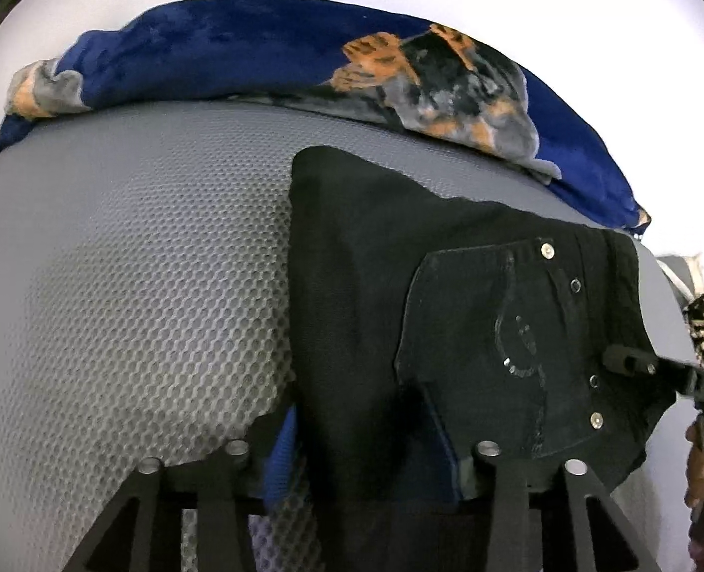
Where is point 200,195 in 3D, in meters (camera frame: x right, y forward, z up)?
(-0.091, 0.164, 0.056)

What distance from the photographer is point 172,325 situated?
121 mm

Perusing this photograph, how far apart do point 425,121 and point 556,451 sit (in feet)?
0.918

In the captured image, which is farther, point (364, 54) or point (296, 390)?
point (364, 54)

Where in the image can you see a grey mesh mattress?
(135, 282)

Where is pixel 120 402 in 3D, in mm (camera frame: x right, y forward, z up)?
(-98, 94, -47)

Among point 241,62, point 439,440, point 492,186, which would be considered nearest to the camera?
point 439,440

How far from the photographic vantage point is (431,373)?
116 mm

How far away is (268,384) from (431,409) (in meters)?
0.067

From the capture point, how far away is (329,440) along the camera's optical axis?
0.299 ft

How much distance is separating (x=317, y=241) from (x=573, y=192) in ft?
1.228

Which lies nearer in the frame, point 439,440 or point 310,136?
point 439,440

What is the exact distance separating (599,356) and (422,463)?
14.2 centimetres

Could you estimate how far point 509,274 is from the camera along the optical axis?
0.149 m

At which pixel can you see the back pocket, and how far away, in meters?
(499,341), 0.131 meters

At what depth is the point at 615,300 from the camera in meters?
0.156

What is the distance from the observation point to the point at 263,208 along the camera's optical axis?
0.170 meters

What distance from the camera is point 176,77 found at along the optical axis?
0.609 ft

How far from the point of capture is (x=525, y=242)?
0.162 metres
